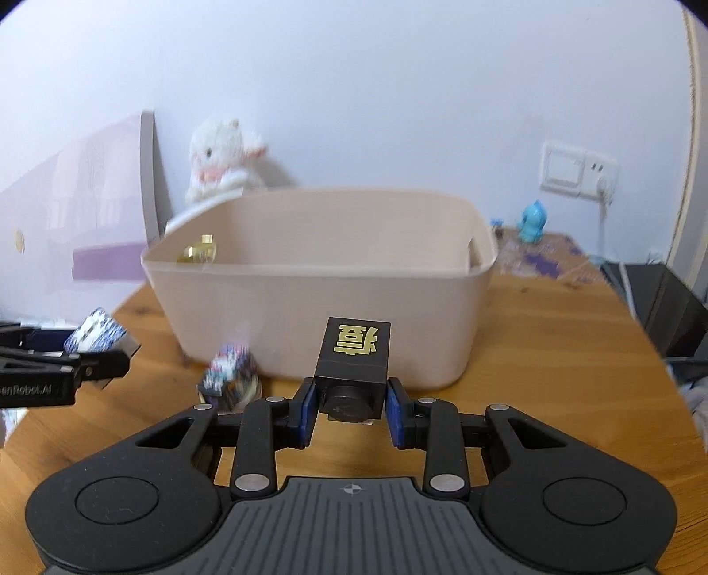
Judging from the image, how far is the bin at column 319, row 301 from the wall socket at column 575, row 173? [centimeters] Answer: 58.6 centimetres
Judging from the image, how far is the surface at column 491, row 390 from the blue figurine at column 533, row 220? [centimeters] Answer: 38.1 centimetres
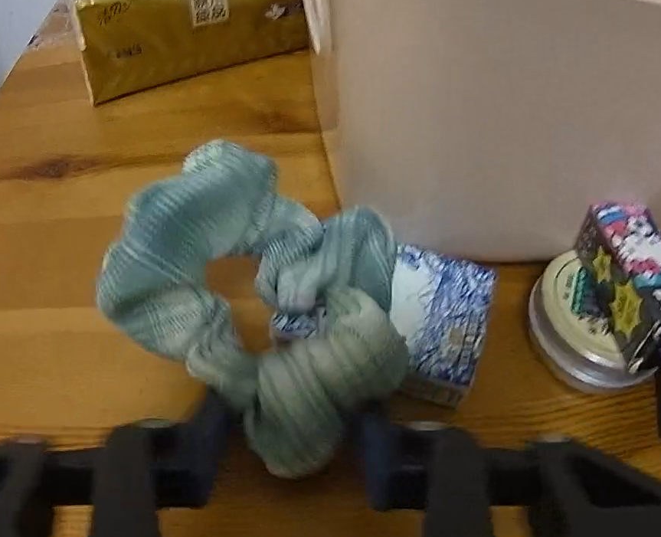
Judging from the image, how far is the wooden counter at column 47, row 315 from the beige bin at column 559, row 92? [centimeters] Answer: 19.0 centimetres
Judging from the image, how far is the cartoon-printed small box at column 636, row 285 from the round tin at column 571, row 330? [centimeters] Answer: 2.8 centimetres
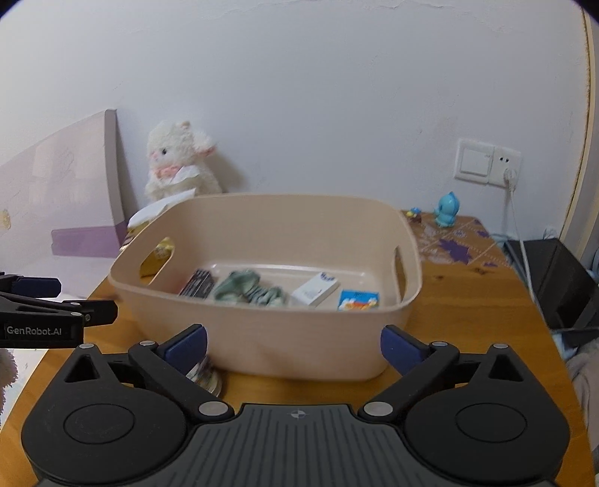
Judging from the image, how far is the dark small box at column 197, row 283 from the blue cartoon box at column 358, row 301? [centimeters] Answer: 21.7 centimetres
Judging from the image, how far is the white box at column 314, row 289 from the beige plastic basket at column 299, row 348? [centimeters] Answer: 14.8 centimetres
